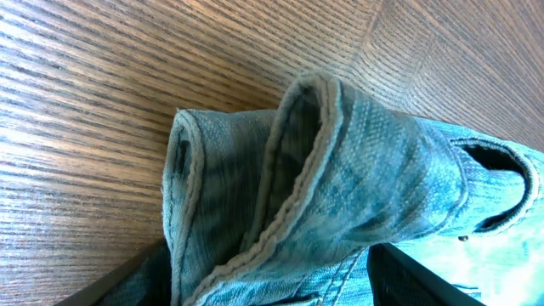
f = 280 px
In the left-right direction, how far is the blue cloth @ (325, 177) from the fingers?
0.5 inches to the right
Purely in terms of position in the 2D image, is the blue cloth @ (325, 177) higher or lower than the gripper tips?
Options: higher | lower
higher
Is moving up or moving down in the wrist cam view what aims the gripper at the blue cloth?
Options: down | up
up
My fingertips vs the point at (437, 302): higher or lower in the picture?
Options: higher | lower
higher
